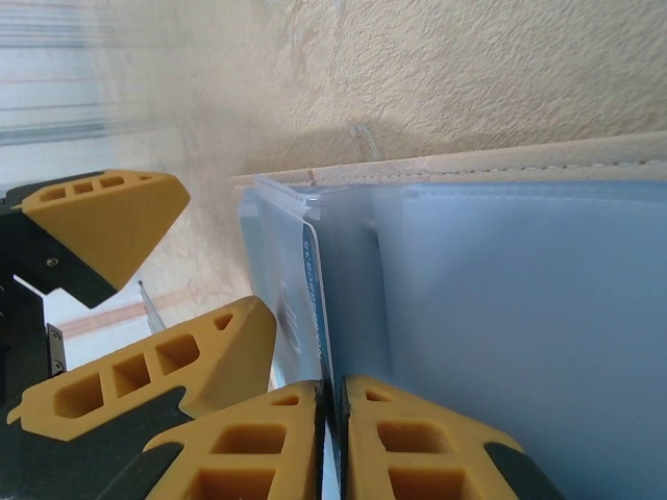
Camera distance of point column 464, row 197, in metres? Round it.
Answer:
approximately 0.07m
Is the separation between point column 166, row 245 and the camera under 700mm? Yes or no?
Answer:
yes
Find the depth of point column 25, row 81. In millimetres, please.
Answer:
approximately 525mm
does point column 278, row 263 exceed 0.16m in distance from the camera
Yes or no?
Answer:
no
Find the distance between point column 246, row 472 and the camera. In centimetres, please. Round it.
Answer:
approximately 6cm
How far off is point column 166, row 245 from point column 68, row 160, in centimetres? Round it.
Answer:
approximately 33cm
